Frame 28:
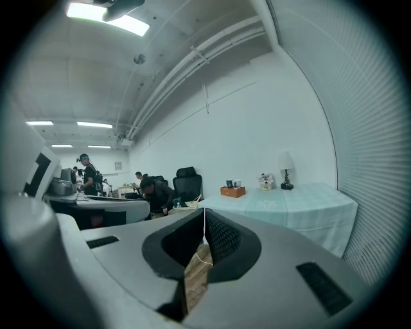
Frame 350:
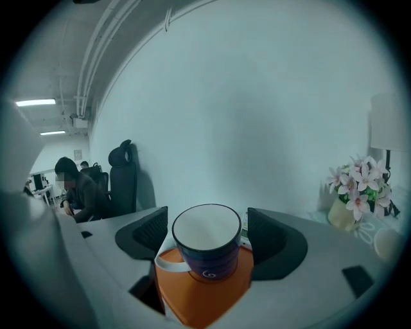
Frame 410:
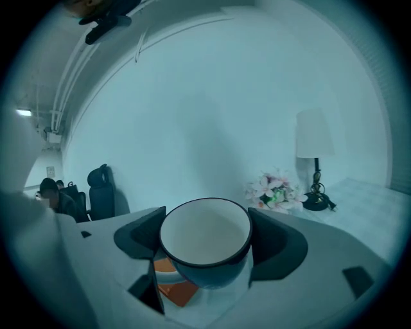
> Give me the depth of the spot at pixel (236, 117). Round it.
38 cm
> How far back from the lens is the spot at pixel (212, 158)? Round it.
41 cm
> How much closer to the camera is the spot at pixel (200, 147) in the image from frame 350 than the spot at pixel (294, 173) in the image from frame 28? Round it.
47 cm
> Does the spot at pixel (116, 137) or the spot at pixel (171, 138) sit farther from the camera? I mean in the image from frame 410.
the spot at pixel (116, 137)
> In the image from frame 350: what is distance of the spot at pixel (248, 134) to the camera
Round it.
27 cm
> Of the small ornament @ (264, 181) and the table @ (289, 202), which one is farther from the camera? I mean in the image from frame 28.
the small ornament
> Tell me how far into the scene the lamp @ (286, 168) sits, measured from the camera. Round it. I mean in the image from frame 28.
79 cm
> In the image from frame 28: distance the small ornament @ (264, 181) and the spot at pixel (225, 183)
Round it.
59 cm
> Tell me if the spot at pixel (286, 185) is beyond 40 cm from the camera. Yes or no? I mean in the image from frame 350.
no
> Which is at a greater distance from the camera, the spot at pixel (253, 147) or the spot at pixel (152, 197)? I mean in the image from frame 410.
the spot at pixel (152, 197)
